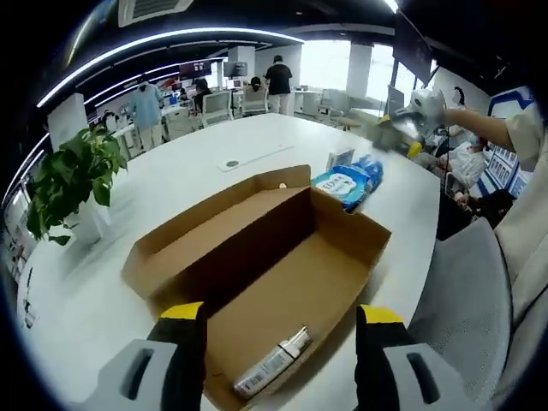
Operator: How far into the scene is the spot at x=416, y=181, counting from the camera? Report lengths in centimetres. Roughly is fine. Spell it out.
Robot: Fifty-three centimetres.
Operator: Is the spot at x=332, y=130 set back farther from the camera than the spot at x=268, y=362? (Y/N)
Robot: Y.
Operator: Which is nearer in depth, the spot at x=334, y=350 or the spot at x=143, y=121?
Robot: The spot at x=334, y=350.
